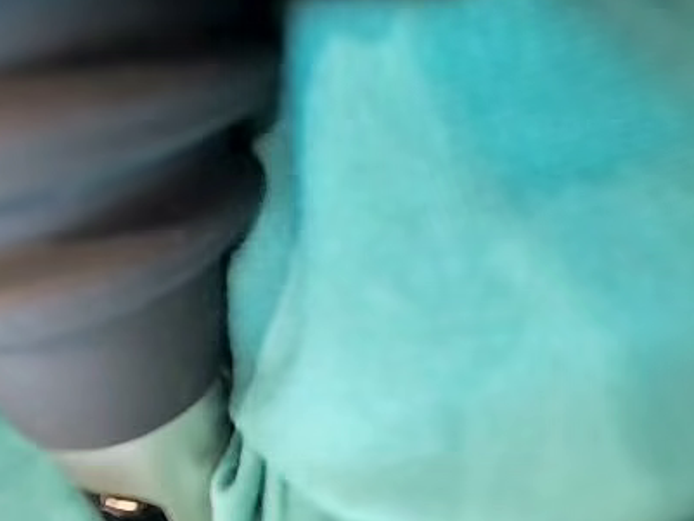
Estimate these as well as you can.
**How far away does the point at column 359, row 213 sit from the point where this was shot? I need it in m.**
0.071

**Give the depth of the point at column 12, row 357 relative to the camera. I need it in m.**
0.071

**How far are the point at column 381, row 132 and the point at column 12, row 357 from each other? I need it in m.**
0.060

